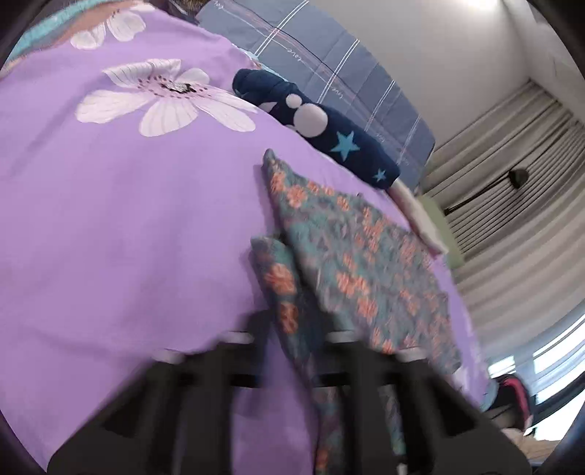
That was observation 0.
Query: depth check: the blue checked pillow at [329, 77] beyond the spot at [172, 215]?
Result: yes
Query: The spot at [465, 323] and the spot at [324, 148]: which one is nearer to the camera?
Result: spot at [324, 148]
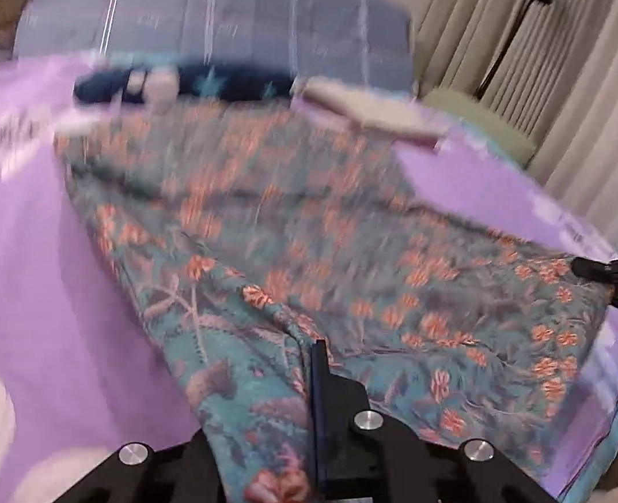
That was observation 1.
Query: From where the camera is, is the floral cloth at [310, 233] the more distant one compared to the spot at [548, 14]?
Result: no
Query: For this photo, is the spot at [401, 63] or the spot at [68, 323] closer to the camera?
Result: spot at [68, 323]
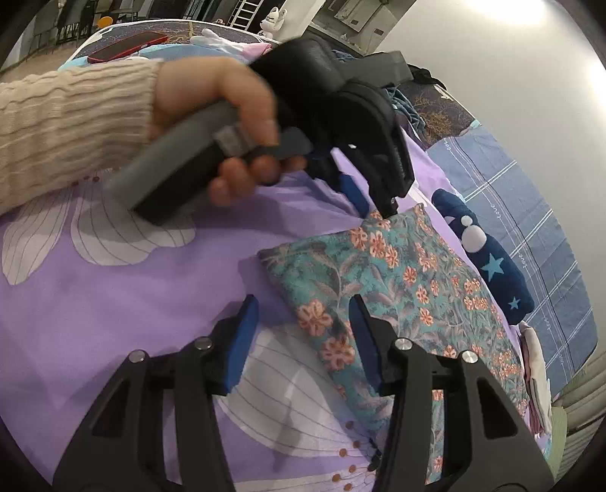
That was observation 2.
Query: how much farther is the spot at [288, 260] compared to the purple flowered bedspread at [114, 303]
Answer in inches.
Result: 2.1
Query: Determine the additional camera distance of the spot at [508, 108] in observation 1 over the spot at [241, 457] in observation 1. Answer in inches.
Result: 46.2
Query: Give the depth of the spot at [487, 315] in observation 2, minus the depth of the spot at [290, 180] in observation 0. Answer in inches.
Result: 1.6
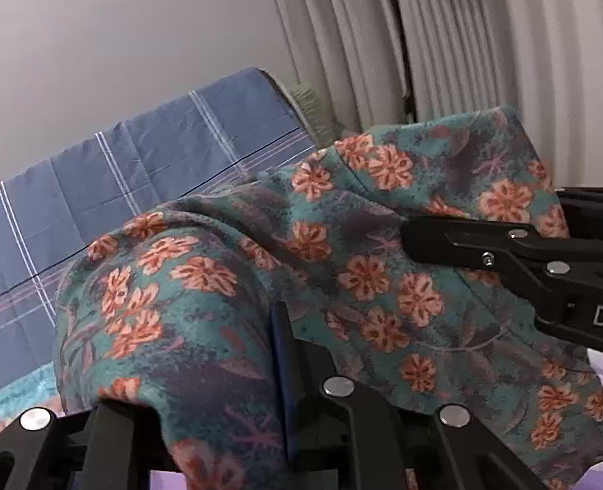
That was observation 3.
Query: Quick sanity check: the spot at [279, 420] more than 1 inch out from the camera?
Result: yes
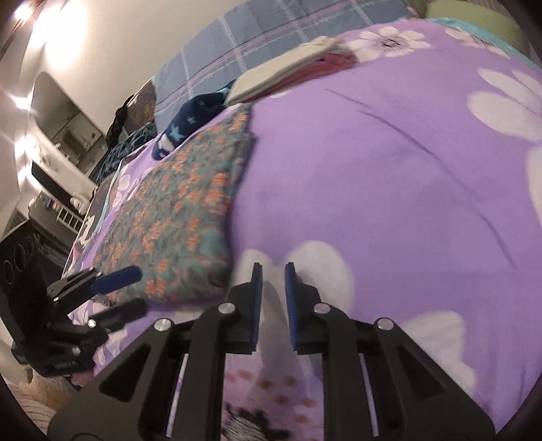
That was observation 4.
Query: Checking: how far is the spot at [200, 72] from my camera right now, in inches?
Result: 33.0
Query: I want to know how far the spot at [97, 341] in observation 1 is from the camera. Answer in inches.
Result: 7.0
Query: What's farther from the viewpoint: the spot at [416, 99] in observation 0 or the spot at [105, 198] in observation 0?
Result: spot at [416, 99] in observation 0
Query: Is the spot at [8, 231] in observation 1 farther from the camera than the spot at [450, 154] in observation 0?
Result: no
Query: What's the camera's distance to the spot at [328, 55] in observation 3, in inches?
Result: 49.9
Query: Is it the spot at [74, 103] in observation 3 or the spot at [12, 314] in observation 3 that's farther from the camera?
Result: spot at [74, 103] in observation 3
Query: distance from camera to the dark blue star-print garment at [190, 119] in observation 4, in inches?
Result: 17.0
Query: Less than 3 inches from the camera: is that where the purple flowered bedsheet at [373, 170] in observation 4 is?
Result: no
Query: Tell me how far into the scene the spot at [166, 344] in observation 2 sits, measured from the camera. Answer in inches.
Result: 3.2
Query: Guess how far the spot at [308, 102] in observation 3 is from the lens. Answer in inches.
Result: 48.3
